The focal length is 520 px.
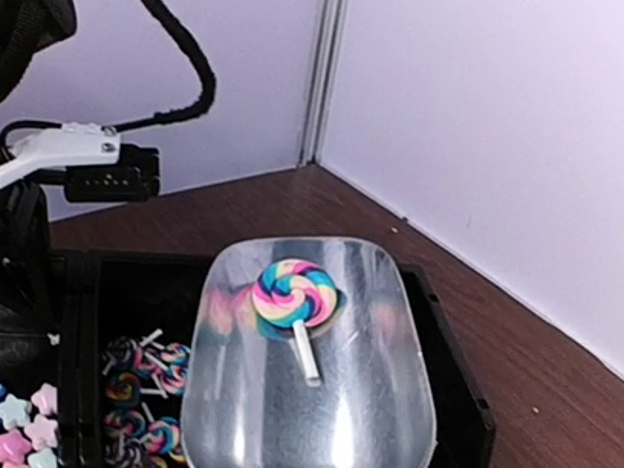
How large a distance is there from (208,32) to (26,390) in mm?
513

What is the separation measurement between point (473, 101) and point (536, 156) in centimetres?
10.6

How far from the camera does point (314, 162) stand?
818mm

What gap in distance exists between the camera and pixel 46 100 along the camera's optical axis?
54.0 centimetres

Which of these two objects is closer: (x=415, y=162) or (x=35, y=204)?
(x=35, y=204)

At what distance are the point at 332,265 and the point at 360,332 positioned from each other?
2.7cm

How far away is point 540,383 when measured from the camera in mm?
461

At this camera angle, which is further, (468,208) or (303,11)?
(303,11)

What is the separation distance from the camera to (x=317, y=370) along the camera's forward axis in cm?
13.5

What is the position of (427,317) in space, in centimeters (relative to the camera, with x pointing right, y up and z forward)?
(8.2, -5.9, 36.0)

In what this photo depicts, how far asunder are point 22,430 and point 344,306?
0.233 m

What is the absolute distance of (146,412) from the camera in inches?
11.68

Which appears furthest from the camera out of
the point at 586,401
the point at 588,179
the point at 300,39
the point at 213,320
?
the point at 300,39

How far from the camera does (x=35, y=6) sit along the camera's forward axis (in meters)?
0.191

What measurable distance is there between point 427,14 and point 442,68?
7.6cm

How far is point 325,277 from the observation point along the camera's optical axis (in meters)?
0.158

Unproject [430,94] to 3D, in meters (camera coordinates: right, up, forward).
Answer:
(0.154, 0.184, 0.652)

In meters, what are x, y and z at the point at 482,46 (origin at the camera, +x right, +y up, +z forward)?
(0.204, 0.227, 0.575)

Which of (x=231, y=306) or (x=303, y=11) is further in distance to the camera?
(x=303, y=11)

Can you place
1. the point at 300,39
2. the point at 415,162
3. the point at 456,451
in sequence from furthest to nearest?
the point at 300,39
the point at 415,162
the point at 456,451

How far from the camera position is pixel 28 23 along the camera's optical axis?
19.2 cm

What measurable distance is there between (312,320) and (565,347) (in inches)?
18.67

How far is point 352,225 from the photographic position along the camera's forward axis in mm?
664
